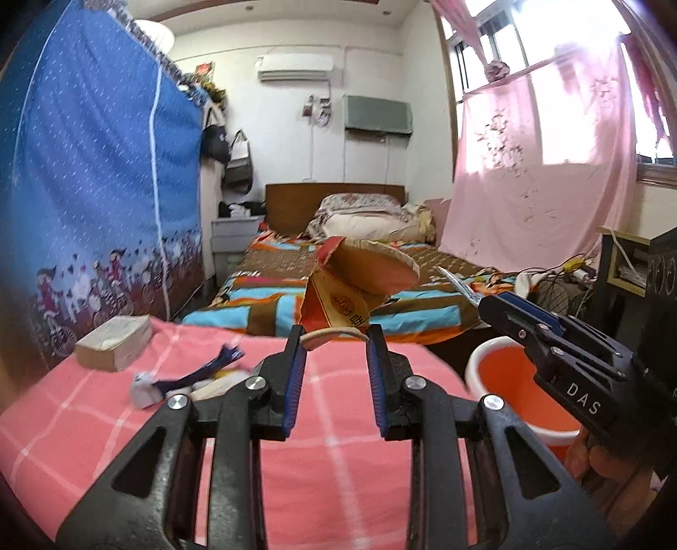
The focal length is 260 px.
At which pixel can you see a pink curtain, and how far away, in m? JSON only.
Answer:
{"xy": [529, 181], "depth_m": 1.050}

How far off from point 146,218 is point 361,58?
284.8cm

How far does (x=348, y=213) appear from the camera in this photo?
2103mm

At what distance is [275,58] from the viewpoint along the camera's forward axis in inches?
80.19

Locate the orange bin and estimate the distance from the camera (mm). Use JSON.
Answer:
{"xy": [516, 393], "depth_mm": 378}

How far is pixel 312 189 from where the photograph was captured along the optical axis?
2.471 meters

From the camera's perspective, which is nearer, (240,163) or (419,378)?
(419,378)

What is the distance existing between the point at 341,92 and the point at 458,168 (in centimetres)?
160.2

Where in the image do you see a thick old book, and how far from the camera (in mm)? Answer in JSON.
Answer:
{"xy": [114, 342], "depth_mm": 253}

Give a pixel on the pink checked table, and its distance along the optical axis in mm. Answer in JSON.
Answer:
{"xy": [331, 473], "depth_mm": 158}

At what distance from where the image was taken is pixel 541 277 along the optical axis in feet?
2.383

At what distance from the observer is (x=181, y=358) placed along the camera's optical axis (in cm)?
30.2

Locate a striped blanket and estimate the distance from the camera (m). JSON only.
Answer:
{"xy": [264, 308], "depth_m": 0.632}

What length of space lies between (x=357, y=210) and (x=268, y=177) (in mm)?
1042

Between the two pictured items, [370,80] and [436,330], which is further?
[370,80]

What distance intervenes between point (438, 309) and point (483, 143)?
138.1cm

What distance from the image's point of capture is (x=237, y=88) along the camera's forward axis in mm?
2185

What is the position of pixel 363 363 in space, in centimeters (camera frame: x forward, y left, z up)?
(32.4, -3.9, -12.1)

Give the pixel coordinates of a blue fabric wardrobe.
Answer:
[93, 202]

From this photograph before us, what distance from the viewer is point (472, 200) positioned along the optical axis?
1551 mm

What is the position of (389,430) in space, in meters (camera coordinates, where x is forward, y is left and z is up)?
(0.065, -0.016, -0.047)

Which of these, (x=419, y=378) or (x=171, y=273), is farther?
(x=171, y=273)

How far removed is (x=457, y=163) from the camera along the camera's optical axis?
1681mm
